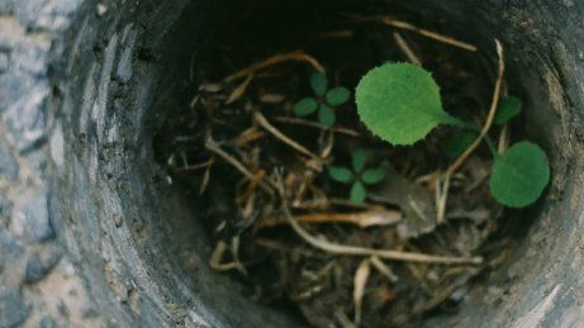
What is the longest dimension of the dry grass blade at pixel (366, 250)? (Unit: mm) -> 38 millimetres
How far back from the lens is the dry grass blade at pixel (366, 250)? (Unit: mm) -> 232 millimetres
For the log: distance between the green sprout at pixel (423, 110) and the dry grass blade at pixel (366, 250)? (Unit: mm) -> 35 millimetres
